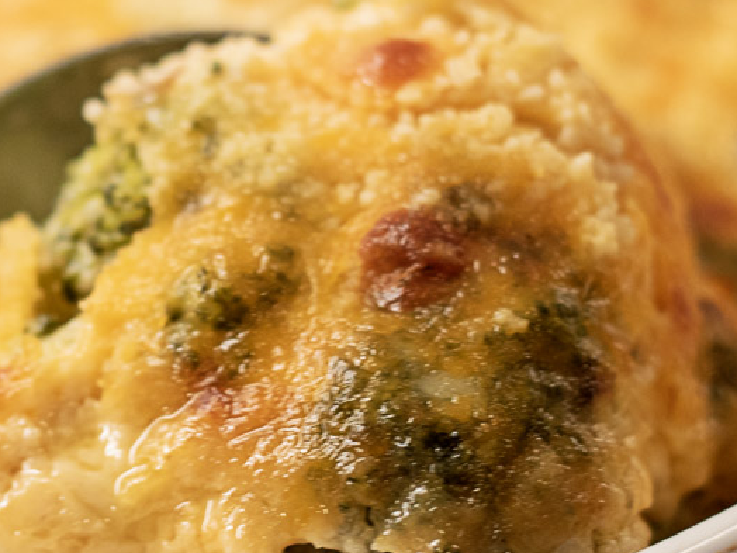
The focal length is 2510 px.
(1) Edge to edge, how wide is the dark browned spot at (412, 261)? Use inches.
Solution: 0.5 inches.
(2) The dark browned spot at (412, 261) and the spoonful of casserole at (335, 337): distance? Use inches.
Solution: 0.5 inches.
